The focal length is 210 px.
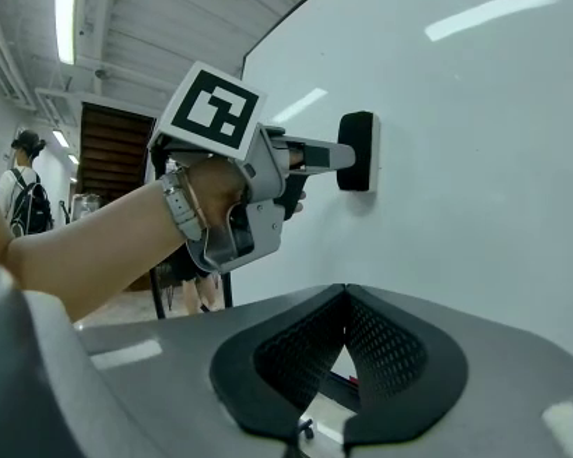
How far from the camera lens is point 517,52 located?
8.5 cm

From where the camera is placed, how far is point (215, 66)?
200.4 centimetres

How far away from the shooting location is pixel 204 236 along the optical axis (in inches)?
9.01

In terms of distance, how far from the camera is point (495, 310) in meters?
0.15

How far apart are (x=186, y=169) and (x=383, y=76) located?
280mm

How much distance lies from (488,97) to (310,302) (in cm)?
26.4

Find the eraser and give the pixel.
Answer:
[358, 148]

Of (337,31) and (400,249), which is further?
(337,31)

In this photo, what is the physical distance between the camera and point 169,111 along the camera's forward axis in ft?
0.46

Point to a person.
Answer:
(25, 187)

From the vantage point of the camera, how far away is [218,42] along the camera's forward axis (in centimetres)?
163.4

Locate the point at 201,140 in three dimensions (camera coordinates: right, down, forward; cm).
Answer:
(-6.5, -6.2, 15.0)

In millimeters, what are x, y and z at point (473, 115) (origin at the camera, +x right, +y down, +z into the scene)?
(197, -120, 147)

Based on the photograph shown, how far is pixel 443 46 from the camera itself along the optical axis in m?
0.15

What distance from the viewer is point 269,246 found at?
0.21m

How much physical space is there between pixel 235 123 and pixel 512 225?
27.4 cm

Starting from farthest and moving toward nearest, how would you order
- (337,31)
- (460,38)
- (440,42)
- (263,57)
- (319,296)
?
(263,57), (337,31), (440,42), (460,38), (319,296)

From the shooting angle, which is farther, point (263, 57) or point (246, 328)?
point (263, 57)

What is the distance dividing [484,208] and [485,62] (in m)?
0.18
